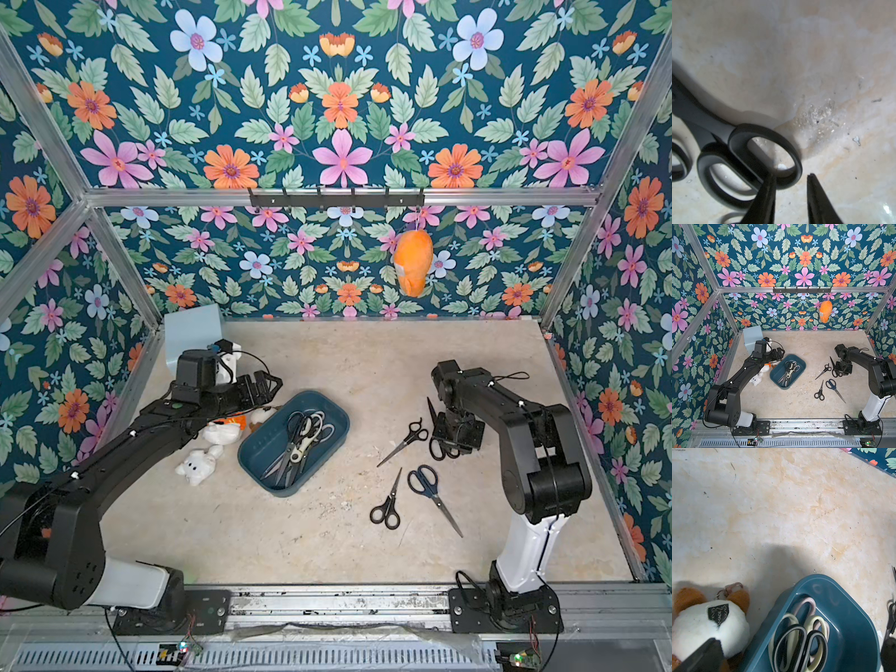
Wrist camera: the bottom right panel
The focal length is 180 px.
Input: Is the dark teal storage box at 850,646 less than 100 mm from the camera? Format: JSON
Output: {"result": false}
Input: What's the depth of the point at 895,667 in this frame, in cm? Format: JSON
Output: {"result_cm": 7.7}
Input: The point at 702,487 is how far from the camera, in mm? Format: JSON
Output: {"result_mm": 243}
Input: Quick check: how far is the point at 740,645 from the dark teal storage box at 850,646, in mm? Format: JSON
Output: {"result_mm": 166}
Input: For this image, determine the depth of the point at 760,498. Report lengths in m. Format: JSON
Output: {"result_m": 0.279}
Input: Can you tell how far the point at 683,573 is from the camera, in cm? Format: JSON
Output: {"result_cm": 21.4}
